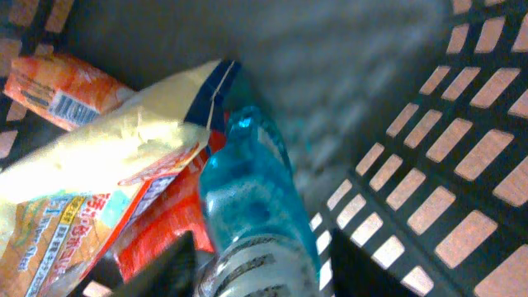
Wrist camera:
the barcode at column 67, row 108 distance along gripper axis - 3.4in.
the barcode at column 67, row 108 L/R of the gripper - Left.
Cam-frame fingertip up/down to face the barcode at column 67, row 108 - Up.
